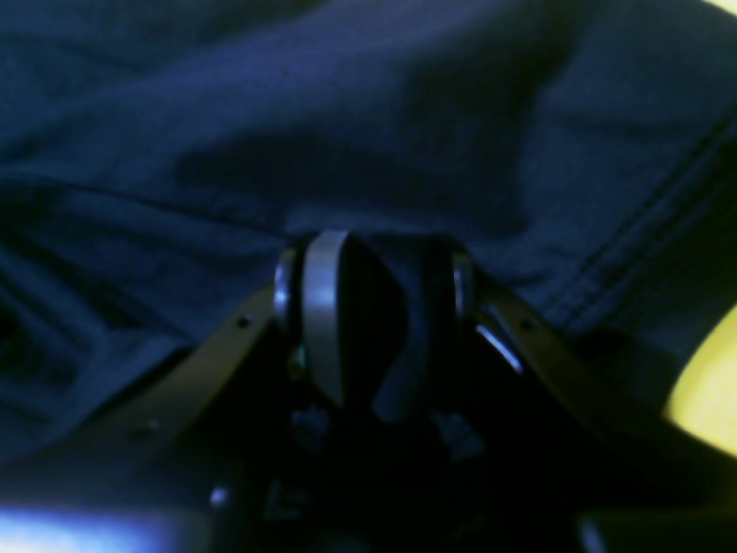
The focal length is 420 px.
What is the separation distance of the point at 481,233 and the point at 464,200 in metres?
0.01

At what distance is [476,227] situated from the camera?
0.379ft

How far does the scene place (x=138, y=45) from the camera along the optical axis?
139mm

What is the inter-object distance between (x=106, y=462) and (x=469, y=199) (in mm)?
97

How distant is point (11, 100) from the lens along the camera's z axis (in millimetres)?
146

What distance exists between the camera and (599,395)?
6.0 centimetres

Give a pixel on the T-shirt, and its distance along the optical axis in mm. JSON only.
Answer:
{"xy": [350, 115], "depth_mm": 112}

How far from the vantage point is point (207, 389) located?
65 mm

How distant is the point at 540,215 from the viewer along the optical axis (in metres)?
0.11

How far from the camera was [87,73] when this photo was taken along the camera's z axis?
14.2 centimetres

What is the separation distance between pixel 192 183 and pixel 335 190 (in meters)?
0.04

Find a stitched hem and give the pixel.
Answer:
(696, 207)

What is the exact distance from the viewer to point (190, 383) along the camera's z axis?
67mm

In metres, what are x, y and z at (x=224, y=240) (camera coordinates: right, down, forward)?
(-0.043, -0.011, 0.128)

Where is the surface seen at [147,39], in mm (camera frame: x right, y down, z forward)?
(-72, -77, 138)
